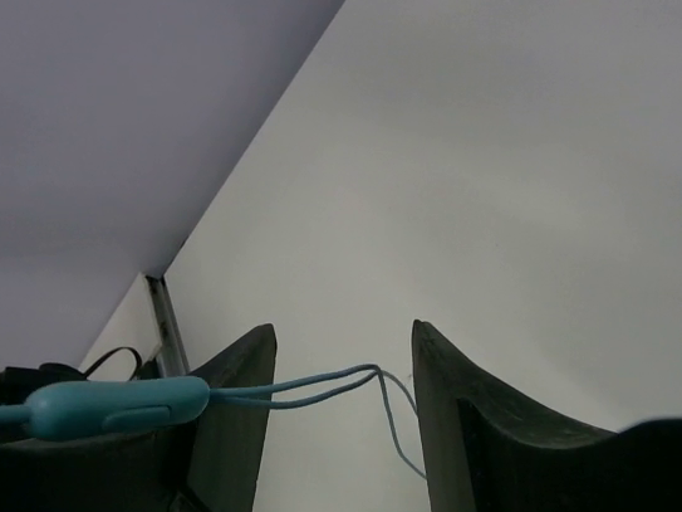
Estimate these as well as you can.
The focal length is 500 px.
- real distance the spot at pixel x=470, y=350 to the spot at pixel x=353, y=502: 11.9 centimeters
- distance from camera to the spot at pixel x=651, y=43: 27.5 centimeters
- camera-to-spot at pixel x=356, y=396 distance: 33.5 centimeters
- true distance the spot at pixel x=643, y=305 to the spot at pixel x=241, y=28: 58.6 centimeters
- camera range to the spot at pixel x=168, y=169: 68.7 centimeters
